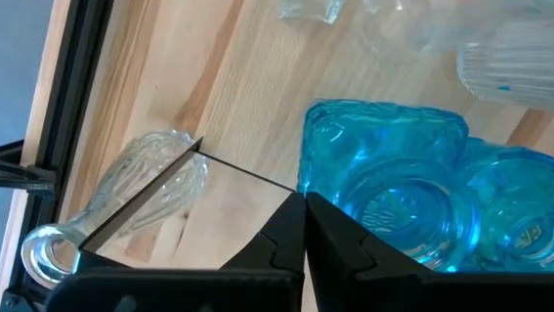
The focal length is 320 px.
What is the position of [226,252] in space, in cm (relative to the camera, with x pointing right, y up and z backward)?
(-4.8, -9.2, -30.2)

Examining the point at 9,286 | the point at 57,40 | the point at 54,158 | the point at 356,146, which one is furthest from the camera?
the point at 9,286

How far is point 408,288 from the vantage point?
0.132 feet

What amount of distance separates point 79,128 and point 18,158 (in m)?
0.063

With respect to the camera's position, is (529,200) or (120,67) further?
(120,67)

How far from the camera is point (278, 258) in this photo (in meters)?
0.063

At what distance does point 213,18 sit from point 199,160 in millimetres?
113

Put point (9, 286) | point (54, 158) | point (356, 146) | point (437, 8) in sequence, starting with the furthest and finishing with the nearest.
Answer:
point (9, 286) > point (54, 158) > point (437, 8) > point (356, 146)

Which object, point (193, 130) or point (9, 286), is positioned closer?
point (193, 130)

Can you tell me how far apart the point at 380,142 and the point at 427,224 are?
39 millimetres

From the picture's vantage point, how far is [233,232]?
29.5 centimetres

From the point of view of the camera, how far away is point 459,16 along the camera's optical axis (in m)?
0.196

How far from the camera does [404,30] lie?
0.200m

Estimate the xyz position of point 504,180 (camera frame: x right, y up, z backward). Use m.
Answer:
(0.103, -0.011, -0.142)

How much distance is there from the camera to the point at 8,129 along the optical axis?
3.917ft

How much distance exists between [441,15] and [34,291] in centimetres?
41.4

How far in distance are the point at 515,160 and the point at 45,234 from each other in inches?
8.42

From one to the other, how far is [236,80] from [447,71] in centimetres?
13.9

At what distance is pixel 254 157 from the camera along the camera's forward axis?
0.750 ft

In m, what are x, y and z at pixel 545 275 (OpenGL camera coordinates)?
(0.031, -0.014, -0.036)

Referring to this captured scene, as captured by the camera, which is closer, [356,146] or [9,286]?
[356,146]

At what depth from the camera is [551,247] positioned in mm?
137

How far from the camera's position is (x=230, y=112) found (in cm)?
22.0
